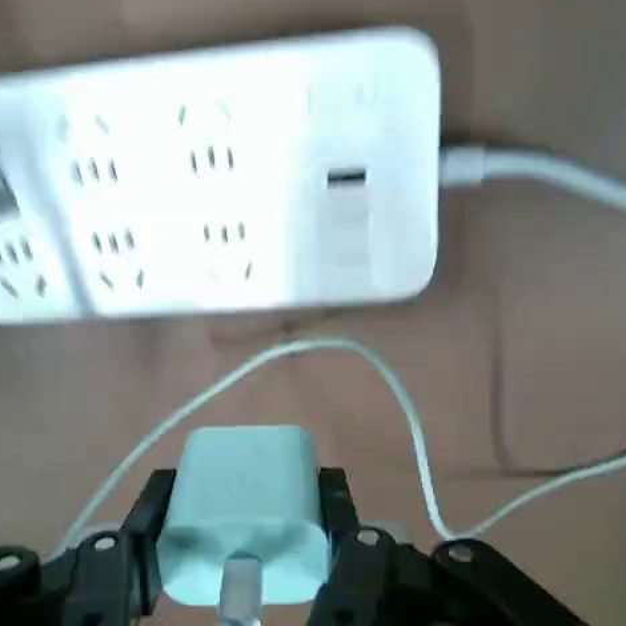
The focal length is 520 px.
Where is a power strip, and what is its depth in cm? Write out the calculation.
Position in the image: (185, 175)
Edge pixels: (281, 41), (312, 307)
Span in the image = sqrt((312 - 281)^2 + (307 - 41)^2) = 268 px
Physical span ≈ 8.9 cm
Depth = focal length * physical span / span in the image = 520 * 8.9 / 268 = 17.3 cm
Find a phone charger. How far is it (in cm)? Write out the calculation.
Position in the image: (241, 513)
Edge pixels: (167, 516), (320, 514)
Span in the image = sqrt((320 - 167)^2 + (516 - 514)^2) = 153 px
Physical span ≈ 3.7 cm
Depth = focal length * physical span / span in the image = 520 * 3.7 / 153 = 12.6 cm
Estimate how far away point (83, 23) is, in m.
0.18
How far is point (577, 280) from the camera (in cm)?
21.0
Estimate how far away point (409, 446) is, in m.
0.26
